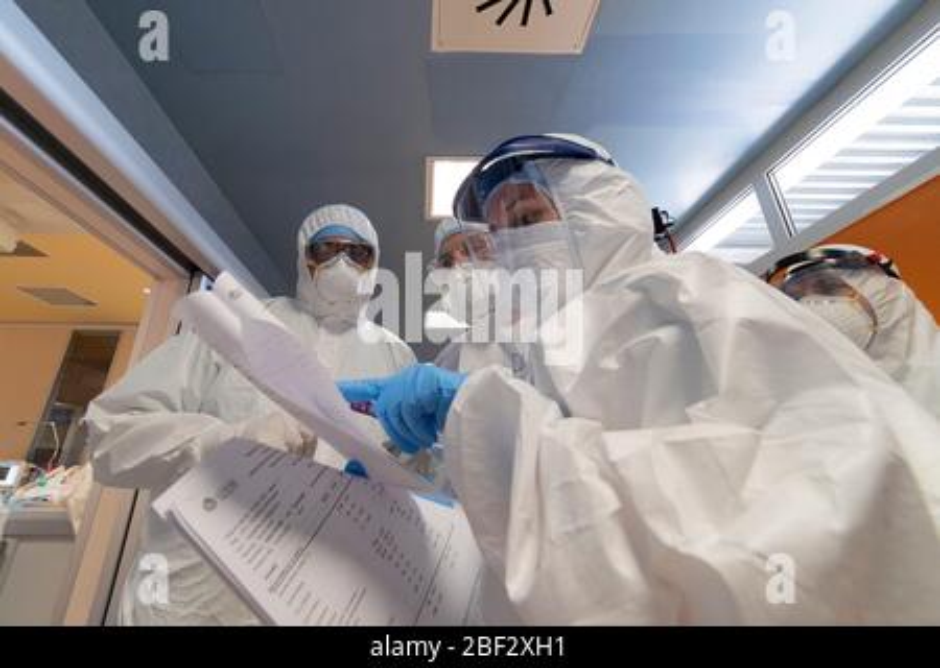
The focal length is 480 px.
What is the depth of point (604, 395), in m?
0.421
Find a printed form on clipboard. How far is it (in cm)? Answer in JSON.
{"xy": [324, 541], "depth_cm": 37.9}
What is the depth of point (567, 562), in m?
0.323
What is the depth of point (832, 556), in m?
0.301
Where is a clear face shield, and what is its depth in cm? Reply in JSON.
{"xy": [523, 247], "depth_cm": 60.0}
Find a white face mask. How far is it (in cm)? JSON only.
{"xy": [535, 247], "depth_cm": 59.2}
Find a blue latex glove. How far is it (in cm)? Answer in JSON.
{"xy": [408, 403], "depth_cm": 52.9}
